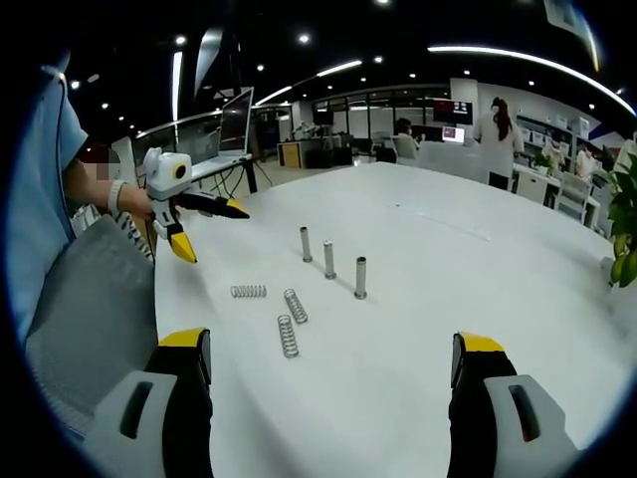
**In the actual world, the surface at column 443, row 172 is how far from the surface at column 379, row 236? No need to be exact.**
Approximately 927 mm.

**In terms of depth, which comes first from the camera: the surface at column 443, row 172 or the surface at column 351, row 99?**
The nearer one is the surface at column 443, row 172.

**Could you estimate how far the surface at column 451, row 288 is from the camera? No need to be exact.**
I'd say 257 mm.

